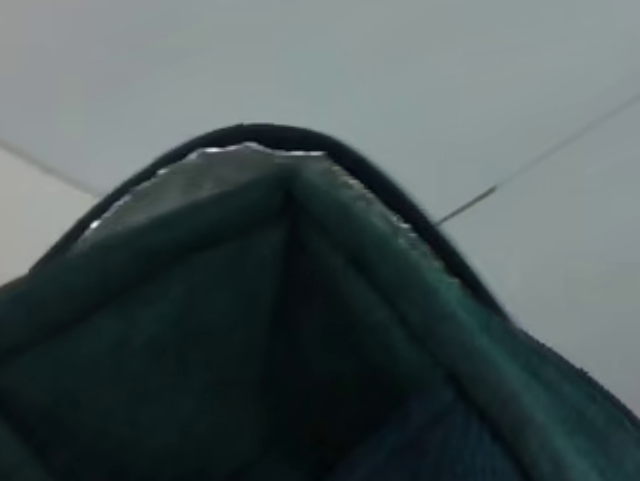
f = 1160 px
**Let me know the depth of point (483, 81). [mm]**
~608 mm

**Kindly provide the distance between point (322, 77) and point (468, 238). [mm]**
~237 mm

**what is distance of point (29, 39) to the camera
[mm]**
~469 mm

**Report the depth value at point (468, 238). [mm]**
~760 mm

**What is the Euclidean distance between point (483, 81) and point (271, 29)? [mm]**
~142 mm

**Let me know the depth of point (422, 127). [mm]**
~627 mm

